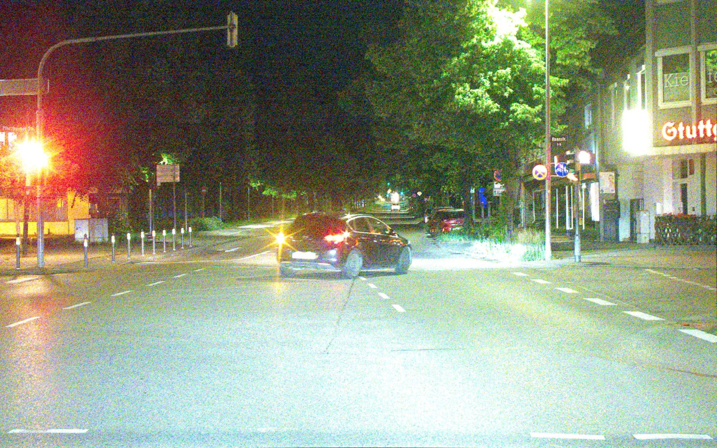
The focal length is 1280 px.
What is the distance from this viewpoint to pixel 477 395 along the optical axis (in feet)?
34.0

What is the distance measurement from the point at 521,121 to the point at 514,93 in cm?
129

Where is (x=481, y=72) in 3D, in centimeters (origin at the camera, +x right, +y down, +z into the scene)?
(384, -447, 3914)

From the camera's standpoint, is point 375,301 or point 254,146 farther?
point 254,146

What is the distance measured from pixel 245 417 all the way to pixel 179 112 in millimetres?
54072

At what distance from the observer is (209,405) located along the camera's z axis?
31.9 feet

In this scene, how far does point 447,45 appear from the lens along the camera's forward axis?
40722mm

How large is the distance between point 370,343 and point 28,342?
3774mm

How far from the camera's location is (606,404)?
33.0ft

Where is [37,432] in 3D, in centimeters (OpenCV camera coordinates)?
(-216, 143, 867)

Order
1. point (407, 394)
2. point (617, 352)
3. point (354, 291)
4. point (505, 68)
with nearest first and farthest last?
1. point (407, 394)
2. point (617, 352)
3. point (354, 291)
4. point (505, 68)

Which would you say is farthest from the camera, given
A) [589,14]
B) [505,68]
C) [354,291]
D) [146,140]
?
[146,140]

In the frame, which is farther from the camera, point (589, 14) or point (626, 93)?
point (626, 93)

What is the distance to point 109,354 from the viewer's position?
1307 cm

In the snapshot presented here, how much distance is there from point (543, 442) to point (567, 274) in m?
21.4

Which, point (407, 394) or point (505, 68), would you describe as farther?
point (505, 68)

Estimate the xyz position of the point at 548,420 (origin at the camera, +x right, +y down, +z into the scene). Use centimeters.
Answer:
(139, 145, 928)

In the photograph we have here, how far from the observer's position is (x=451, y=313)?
61.8 feet

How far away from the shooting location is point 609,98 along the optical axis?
51309 mm

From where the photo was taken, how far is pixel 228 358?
12740 millimetres

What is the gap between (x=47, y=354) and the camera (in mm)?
12921

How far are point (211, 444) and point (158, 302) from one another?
40.4ft

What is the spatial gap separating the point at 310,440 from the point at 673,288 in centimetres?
1760
